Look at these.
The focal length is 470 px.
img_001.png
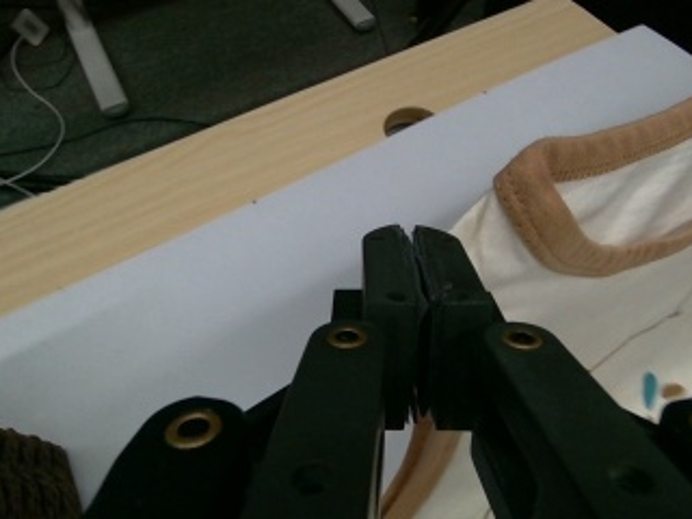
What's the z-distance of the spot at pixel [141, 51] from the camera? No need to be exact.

133 centimeters

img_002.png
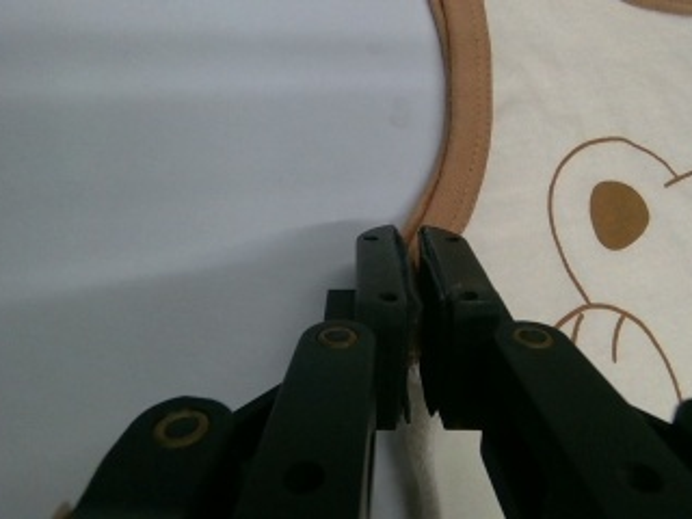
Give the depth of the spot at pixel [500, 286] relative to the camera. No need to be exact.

12 centimeters

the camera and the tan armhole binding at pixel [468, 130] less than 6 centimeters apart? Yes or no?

no

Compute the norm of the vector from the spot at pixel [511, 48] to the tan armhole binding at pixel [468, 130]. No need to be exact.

4 centimeters

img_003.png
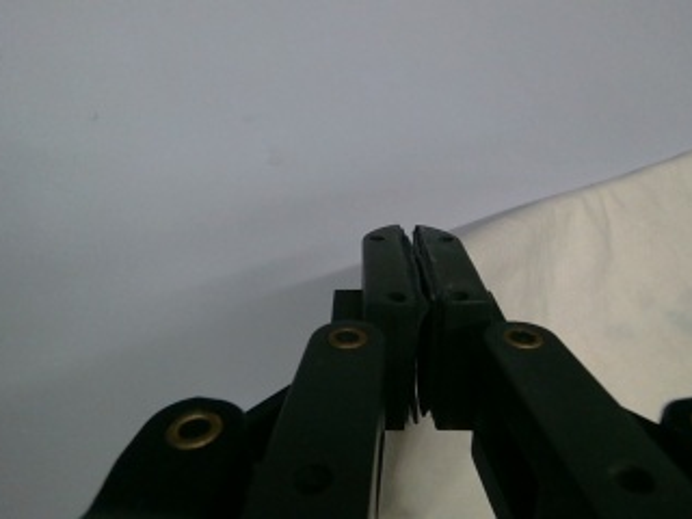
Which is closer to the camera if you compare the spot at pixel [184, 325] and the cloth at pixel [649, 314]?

the spot at pixel [184, 325]

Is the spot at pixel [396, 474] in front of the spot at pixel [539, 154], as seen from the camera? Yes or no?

yes

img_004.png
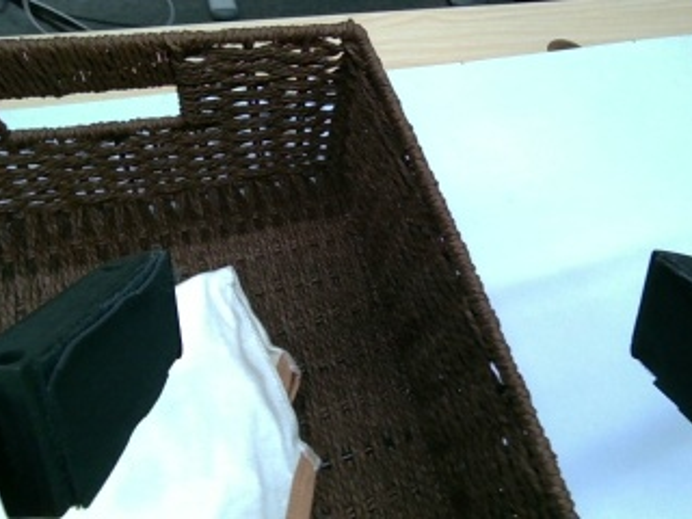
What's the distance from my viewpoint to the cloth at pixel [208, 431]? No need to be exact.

22 centimeters

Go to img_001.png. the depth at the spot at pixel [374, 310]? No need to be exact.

8 centimeters

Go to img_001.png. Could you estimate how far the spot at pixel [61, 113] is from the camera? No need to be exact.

122 centimeters

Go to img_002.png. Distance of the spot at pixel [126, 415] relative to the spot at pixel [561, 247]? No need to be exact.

12 centimeters

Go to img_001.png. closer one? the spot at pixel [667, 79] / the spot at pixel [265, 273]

the spot at pixel [265, 273]

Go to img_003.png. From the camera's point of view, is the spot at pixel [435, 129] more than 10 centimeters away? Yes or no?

yes

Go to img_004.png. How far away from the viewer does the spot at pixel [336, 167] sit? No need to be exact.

32 centimeters

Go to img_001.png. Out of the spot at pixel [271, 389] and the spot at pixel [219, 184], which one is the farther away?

the spot at pixel [219, 184]

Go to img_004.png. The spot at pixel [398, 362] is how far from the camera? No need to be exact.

27 centimeters

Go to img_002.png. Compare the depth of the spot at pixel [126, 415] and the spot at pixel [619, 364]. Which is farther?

the spot at pixel [619, 364]

